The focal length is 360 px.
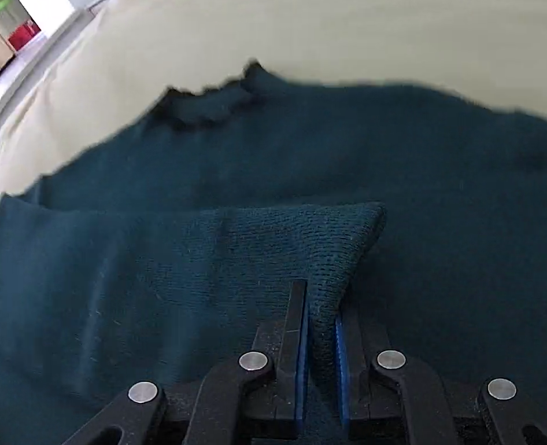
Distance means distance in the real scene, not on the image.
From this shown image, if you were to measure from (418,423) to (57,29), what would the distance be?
191.0 centimetres

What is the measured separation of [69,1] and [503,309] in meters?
2.073

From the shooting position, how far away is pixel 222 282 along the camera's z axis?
0.150 meters

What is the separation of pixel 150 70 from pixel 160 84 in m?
0.049

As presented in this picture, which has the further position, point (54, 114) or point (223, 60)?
point (54, 114)

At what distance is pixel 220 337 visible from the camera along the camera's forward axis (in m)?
0.140

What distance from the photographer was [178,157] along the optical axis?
0.245 meters

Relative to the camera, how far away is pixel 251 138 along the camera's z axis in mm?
227

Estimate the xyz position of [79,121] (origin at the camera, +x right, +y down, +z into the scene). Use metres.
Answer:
(-0.230, -0.112, 0.365)

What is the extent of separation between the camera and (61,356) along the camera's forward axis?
0.164 metres

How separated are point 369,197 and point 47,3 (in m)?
2.134

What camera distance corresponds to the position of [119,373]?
148 mm

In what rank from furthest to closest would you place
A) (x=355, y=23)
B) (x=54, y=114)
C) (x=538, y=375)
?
(x=54, y=114), (x=355, y=23), (x=538, y=375)

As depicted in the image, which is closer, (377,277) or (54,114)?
(377,277)

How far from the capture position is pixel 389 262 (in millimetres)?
139

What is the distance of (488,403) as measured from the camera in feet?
0.188

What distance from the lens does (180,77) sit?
316mm

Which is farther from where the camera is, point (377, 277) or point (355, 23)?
point (355, 23)

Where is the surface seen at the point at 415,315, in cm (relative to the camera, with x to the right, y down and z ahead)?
(5.2, 3.5, 12.4)

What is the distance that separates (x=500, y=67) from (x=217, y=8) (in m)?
0.335

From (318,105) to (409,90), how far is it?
57 mm

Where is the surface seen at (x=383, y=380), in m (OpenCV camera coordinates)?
(0.023, 0.035, 0.071)

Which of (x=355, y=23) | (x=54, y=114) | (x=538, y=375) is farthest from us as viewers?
(x=54, y=114)
